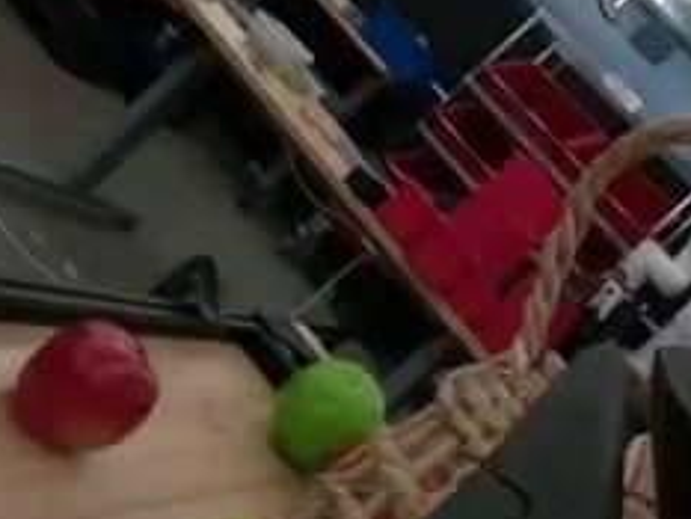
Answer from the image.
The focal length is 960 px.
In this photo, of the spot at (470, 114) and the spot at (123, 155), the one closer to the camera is the spot at (123, 155).
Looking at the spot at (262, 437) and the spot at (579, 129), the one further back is the spot at (579, 129).
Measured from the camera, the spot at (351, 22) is 4.99 meters away.
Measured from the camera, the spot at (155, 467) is 0.59 meters away.
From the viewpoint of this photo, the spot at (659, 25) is 4.83 meters away.
